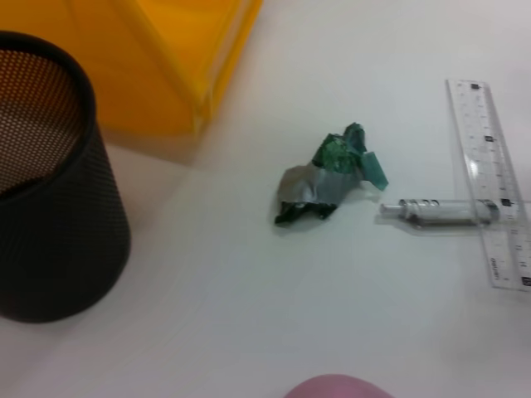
1. camera to the pen distance pls
From the viewpoint of this photo, the pen is 11.0 inches away.
2. How much is the width of the pen?
The real width of the pen is roughly 0.6 inches.
3. What's your best estimate of how long the pen is?
End to end, the pen spans about 2.6 inches.
